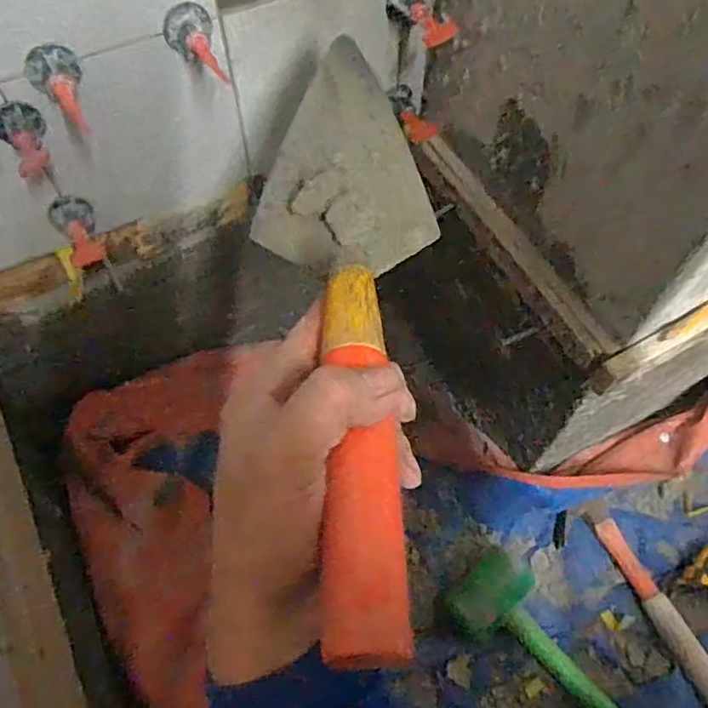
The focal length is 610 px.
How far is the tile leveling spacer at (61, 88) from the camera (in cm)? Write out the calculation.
Endpoints: (24, 61), (87, 128)
True size: about 5.9 cm
Size in the image = sqrt((87 - 24)^2 + (128 - 61)^2) = 92 px
Depth = focal length * true size / size in the image = 610 * 5.9 / 92 = 39.1 cm
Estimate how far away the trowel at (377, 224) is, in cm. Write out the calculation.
Endpoints: (312, 77), (410, 660)
True size: about 29.7 cm
Size in the image = sqrt((410 - 312)^2 + (660 - 77)^2) = 591 px
Depth = focal length * true size / size in the image = 610 * 29.7 / 591 = 30.7 cm
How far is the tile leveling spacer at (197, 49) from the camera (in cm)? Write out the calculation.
Endpoints: (200, 4), (222, 82)
True size: about 5.4 cm
Size in the image = sqrt((222 - 200)^2 + (82 - 4)^2) = 81 px
Depth = focal length * true size / size in the image = 610 * 5.4 / 81 = 40.7 cm
